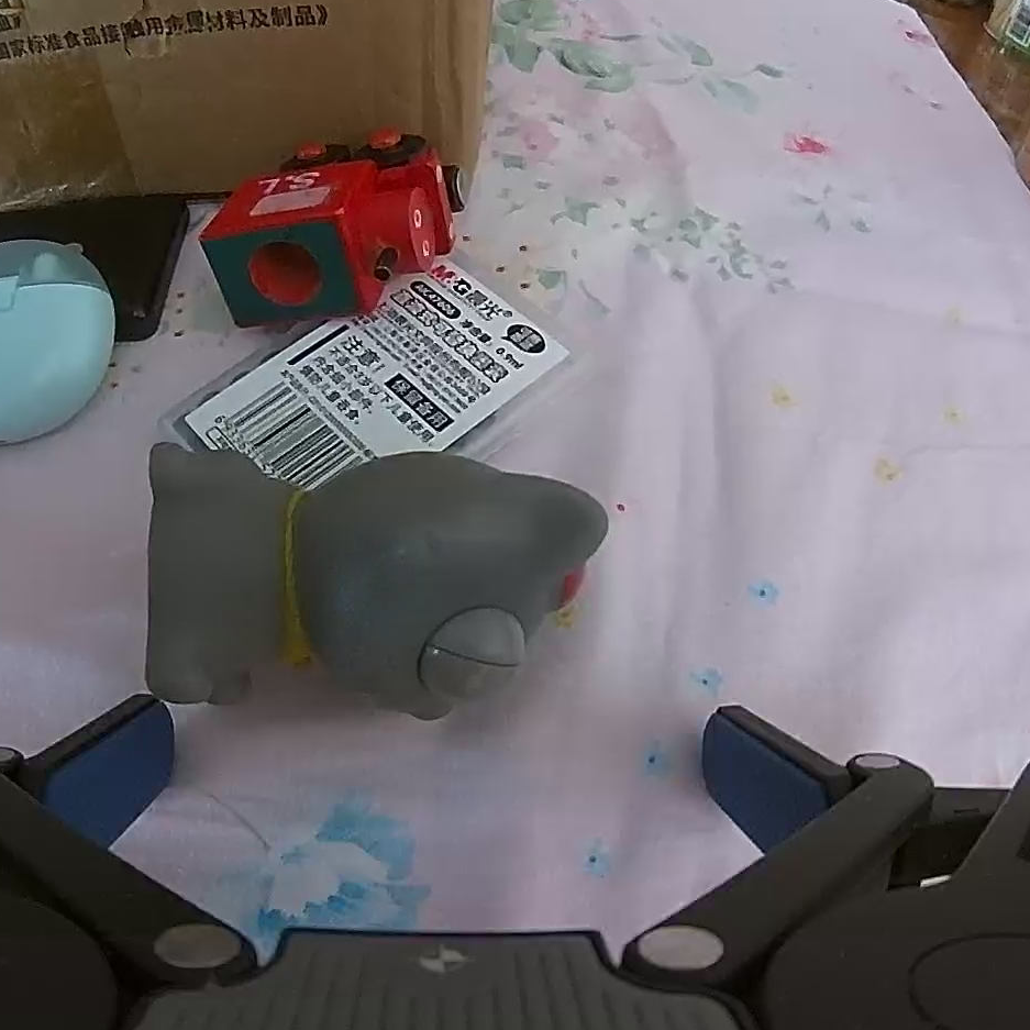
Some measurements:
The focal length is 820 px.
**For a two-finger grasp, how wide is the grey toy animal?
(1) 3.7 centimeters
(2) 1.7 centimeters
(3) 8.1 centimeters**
(1) 3.7 centimeters

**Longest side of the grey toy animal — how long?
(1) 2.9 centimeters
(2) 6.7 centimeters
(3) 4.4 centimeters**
(2) 6.7 centimeters

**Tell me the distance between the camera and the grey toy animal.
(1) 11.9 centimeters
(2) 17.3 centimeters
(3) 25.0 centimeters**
(1) 11.9 centimeters

